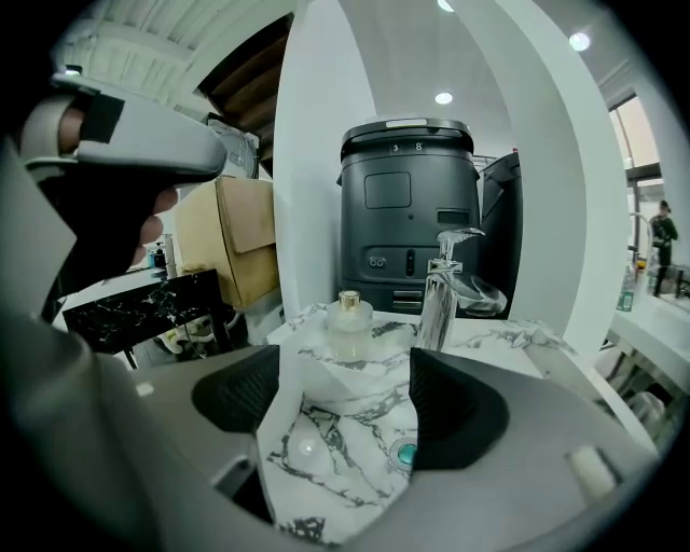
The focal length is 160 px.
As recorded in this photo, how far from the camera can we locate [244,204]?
49.0 cm

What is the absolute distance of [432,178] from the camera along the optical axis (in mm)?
464

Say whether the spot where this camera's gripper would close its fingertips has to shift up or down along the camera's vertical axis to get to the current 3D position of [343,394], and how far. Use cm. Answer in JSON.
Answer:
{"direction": "down", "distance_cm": 14.0}

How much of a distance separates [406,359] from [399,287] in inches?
14.77

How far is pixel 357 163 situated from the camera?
1.774 ft

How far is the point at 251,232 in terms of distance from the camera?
525 millimetres

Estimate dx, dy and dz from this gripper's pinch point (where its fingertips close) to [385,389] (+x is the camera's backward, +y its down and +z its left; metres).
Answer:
(-0.092, 0.112, -0.065)

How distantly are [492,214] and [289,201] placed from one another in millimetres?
934

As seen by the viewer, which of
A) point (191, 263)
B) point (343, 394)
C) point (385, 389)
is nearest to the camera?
point (385, 389)

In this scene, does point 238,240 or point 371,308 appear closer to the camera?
point 371,308

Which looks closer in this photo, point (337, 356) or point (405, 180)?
point (337, 356)

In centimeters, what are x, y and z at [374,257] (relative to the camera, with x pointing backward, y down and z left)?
(-58.6, -5.4, -10.9)

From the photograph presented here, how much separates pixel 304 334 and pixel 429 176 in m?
0.58

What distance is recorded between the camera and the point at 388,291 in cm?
59.1

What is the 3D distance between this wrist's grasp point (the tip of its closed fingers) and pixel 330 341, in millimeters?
141

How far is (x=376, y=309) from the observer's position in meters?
0.62

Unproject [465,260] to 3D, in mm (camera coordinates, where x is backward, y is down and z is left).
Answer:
(-496, -41, -419)

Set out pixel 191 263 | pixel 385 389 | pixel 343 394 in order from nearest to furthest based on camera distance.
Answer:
1. pixel 385 389
2. pixel 343 394
3. pixel 191 263

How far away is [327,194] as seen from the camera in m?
0.82

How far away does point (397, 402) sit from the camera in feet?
0.65

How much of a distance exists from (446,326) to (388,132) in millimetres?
632

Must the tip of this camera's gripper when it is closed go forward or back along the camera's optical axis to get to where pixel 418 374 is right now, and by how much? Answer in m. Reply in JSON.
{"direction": "back", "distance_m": 0.034}

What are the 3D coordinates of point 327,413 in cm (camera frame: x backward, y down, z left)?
(-24.8, 26.1, 3.1)

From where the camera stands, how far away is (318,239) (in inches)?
30.43

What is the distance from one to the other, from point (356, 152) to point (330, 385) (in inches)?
27.31

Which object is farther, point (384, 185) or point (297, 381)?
point (384, 185)

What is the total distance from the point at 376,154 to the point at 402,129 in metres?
0.13
